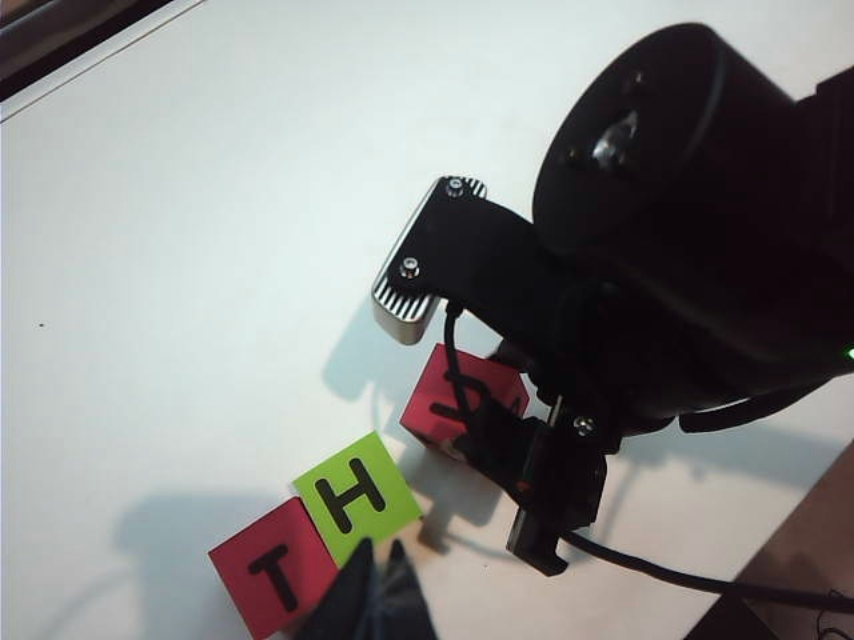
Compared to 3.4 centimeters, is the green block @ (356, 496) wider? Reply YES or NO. YES
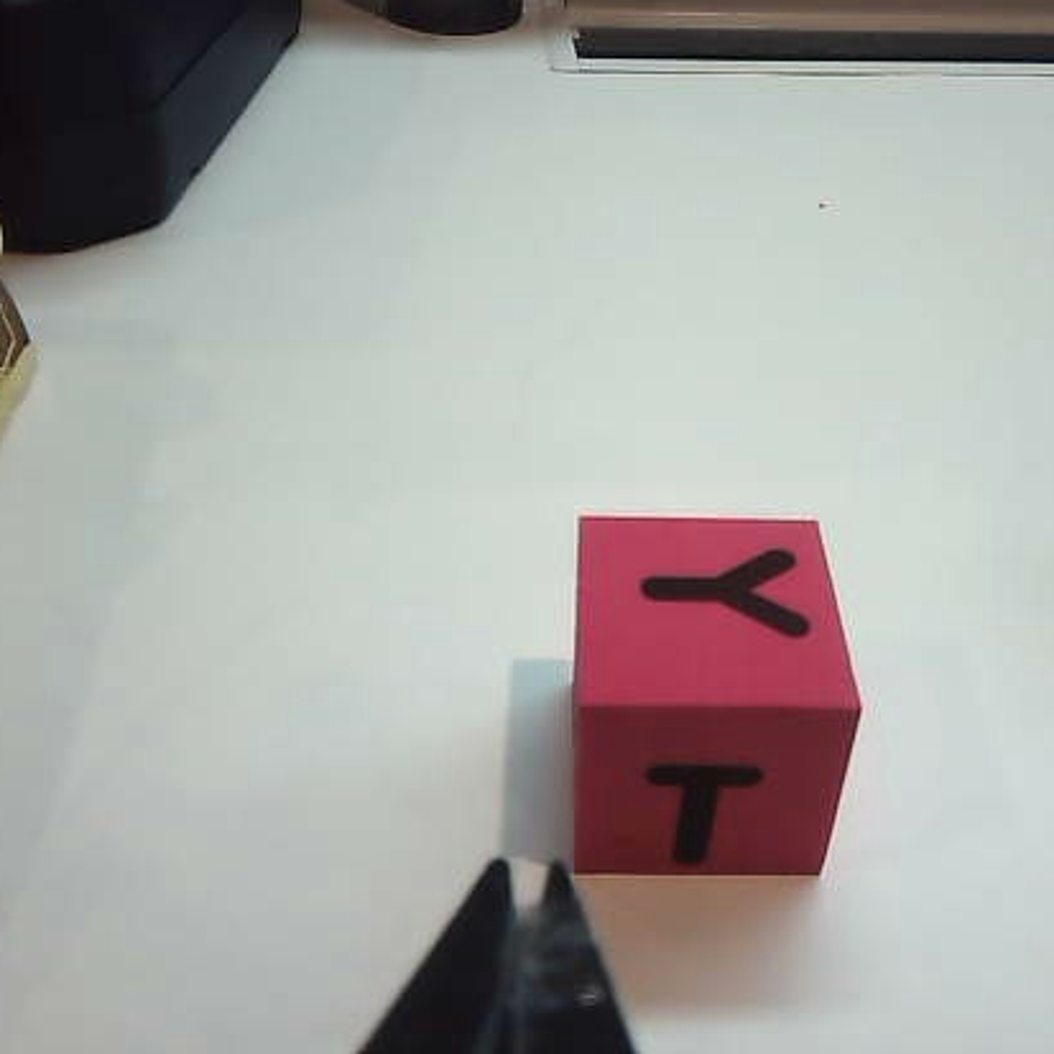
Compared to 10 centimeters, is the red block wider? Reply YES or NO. NO
